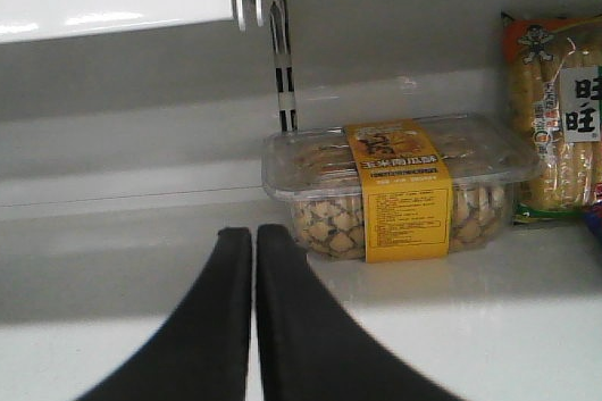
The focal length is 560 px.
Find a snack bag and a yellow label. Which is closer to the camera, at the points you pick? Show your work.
Snack bag: at (562, 117), depth ≈ 52.9 cm
Yellow label: at (403, 185), depth ≈ 46.7 cm
Compare the depths: 46.7 < 52.9
Answer: yellow label
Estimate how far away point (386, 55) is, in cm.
59.4
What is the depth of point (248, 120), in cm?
63.6
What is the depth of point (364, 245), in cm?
51.2
